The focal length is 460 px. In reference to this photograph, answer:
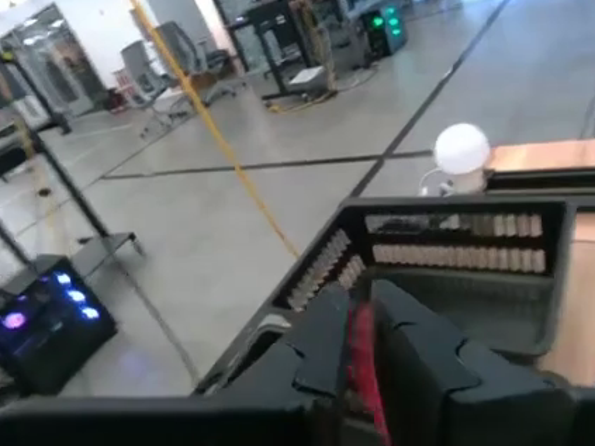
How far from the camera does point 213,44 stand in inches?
224.21

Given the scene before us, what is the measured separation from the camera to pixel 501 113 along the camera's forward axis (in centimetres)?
269.5

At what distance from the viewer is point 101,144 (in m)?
5.668

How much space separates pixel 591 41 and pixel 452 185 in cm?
338.3

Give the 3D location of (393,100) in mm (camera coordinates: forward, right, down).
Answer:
(3579, 761, -972)

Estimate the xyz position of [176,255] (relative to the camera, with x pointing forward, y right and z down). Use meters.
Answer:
(2.777, -0.728, 0.194)

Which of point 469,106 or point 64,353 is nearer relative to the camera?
point 64,353

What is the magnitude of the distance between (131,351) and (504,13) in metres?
4.468

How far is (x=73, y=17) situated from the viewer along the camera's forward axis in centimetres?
527.9

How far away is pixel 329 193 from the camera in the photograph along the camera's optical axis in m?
2.689

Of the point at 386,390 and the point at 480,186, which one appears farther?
the point at 480,186

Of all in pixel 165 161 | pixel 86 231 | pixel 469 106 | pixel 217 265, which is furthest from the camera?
pixel 165 161

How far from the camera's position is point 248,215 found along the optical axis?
2.849 metres

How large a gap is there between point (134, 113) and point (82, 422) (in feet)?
22.028

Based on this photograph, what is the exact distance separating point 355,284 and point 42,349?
215.0 cm

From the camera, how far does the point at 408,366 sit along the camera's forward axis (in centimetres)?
7.4

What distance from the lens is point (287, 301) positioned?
28.5 cm
